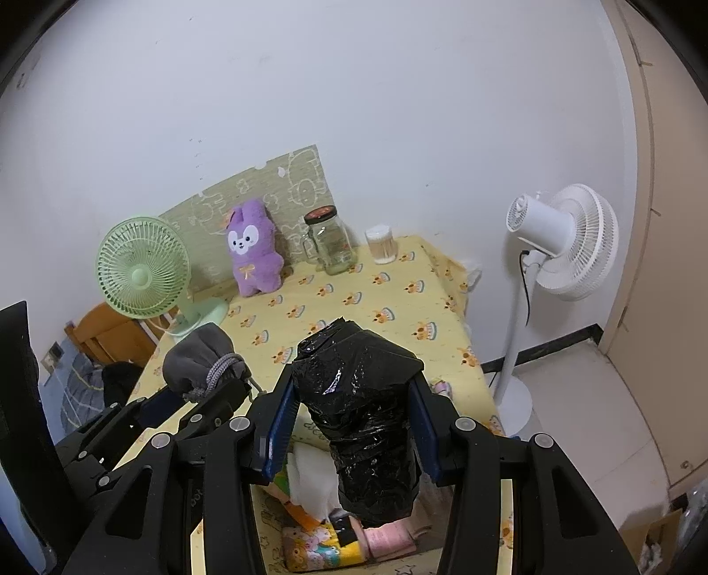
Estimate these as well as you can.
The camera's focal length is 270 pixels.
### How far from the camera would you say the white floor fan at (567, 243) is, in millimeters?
453mm

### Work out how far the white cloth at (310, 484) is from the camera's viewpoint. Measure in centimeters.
18.0cm

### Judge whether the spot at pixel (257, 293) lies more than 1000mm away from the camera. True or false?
false

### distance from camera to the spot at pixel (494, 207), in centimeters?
61.8cm

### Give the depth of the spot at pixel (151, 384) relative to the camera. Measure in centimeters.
47.2cm

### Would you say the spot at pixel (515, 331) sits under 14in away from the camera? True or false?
false

